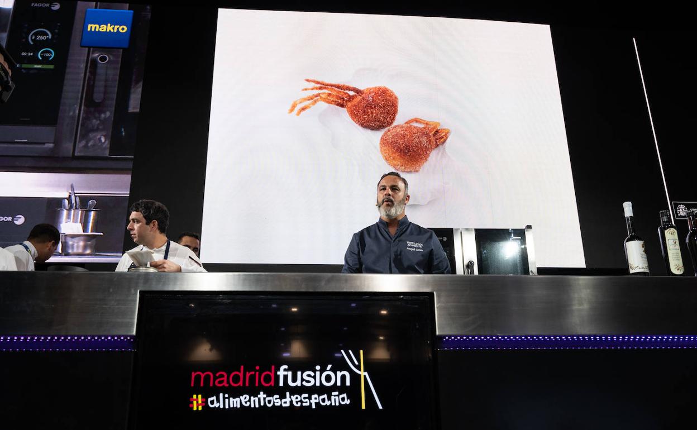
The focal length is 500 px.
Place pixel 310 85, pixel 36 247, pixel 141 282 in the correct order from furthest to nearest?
pixel 310 85 > pixel 36 247 > pixel 141 282

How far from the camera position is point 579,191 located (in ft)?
11.3

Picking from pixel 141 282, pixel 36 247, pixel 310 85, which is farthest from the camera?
pixel 310 85

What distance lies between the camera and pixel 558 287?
1247 mm

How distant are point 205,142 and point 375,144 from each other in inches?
45.0

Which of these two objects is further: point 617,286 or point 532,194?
point 532,194

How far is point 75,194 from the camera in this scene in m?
3.26

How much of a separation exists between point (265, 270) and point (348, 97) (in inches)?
51.8

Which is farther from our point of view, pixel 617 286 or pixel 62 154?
pixel 62 154

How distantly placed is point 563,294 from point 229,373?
2.72 ft

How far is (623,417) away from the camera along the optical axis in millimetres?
1193

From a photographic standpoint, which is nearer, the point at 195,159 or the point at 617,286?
the point at 617,286

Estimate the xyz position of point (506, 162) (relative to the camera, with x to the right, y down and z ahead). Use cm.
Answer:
(107, -36, 338)

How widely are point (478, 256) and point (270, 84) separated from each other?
6.68 ft

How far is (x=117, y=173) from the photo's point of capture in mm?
3283

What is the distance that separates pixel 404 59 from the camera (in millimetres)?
3539

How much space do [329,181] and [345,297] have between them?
7.02ft

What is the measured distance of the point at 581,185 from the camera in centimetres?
347

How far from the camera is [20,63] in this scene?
137 inches

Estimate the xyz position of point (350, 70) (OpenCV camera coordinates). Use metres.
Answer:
(0.01, -1.01, 3.50)

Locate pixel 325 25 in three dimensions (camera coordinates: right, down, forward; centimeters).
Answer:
(-16, -136, 358)

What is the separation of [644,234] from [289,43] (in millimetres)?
2831

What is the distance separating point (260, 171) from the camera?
3.27 metres
